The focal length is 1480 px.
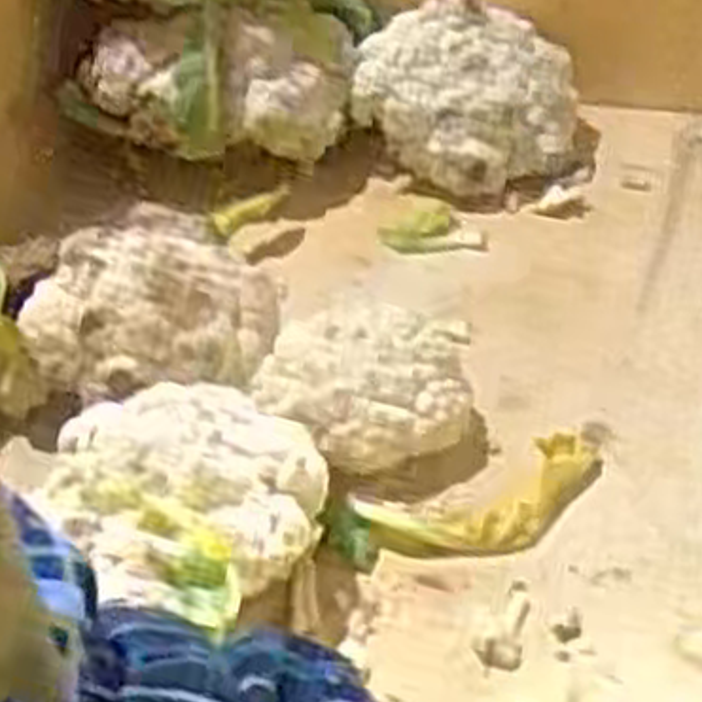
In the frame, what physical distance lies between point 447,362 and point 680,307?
0.22 meters

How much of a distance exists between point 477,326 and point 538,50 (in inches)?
10.73

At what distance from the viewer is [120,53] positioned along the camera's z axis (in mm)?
1167

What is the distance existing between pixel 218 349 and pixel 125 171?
28.6 cm

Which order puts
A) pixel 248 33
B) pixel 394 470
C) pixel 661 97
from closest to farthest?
pixel 394 470 < pixel 248 33 < pixel 661 97

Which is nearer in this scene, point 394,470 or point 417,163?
point 394,470

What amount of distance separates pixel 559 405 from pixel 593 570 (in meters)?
0.15

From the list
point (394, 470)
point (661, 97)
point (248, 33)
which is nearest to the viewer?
point (394, 470)

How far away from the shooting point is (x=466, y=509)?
0.93 meters

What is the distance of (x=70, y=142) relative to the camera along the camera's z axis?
1216mm

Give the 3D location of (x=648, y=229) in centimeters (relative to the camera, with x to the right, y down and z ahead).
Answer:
(24.1, -9.8, 117.8)

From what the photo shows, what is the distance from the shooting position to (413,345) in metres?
0.96

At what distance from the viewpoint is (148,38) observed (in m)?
1.15

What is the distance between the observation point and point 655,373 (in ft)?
3.42

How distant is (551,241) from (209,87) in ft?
0.96

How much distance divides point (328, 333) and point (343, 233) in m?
0.23

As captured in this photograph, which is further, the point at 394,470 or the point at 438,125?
the point at 438,125

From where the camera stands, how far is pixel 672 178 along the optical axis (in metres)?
1.23

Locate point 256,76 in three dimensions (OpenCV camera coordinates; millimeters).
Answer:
(-72, -212, 1145)

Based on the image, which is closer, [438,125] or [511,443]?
[511,443]

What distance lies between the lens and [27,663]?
0.26 meters

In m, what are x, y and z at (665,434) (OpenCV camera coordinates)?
(0.215, 0.057, 0.997)

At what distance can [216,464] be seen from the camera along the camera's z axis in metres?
0.87
